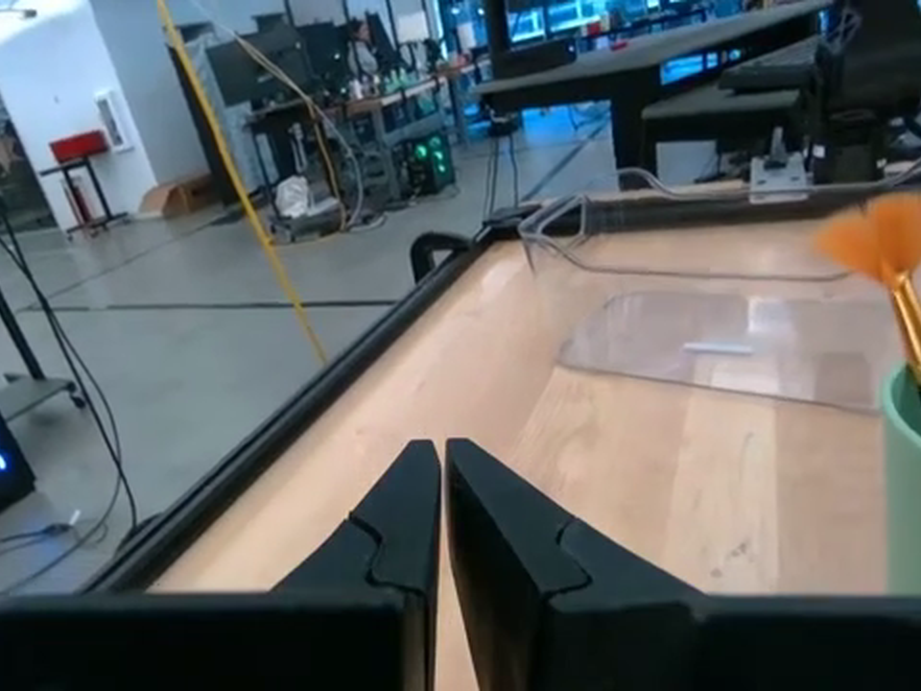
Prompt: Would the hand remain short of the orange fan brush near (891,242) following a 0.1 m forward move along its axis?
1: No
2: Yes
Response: 1

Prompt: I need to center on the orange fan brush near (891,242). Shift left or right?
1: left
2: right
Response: 2

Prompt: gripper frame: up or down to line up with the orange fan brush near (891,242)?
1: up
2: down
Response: 1

